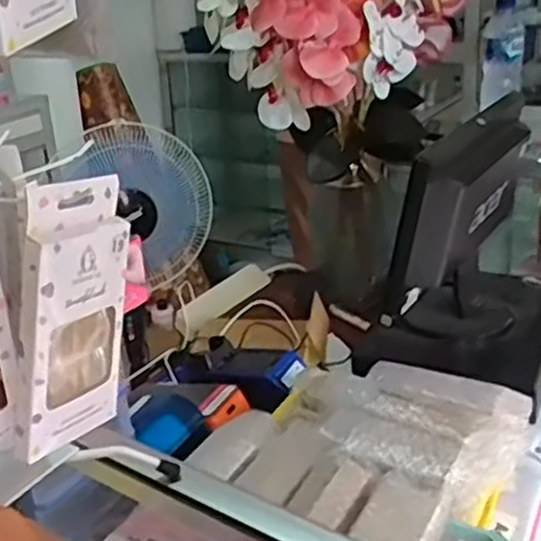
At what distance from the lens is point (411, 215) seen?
85.5 cm

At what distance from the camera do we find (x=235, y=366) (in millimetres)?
1008

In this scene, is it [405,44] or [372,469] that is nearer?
[372,469]

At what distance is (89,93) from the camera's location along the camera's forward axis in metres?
2.431

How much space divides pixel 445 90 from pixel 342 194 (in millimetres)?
1535

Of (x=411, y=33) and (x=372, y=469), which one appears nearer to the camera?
(x=372, y=469)

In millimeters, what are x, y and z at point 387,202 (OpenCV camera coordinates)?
(189, -111, 1216)

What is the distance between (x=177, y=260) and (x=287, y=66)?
1523 mm

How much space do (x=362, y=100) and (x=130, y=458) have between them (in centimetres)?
76.1

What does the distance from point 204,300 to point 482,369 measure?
0.445 m

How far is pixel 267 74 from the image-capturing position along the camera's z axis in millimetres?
1109

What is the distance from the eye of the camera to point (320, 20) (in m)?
0.986

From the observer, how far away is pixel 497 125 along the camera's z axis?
98.2 centimetres

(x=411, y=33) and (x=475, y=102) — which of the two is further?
(x=475, y=102)

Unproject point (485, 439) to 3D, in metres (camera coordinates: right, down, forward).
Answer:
(0.202, 0.159, 0.729)

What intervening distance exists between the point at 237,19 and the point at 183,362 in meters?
0.521

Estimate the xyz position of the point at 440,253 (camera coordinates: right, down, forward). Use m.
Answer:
(0.205, -0.021, 0.913)

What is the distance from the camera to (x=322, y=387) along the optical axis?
85.5 centimetres

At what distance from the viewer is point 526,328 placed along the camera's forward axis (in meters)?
1.025

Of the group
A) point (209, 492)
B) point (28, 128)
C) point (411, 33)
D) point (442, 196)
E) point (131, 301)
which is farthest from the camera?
point (28, 128)

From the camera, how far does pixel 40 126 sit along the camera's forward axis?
2.061 m

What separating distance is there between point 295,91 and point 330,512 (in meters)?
0.645

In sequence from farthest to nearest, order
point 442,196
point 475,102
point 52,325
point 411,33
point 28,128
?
point 28,128, point 475,102, point 411,33, point 442,196, point 52,325
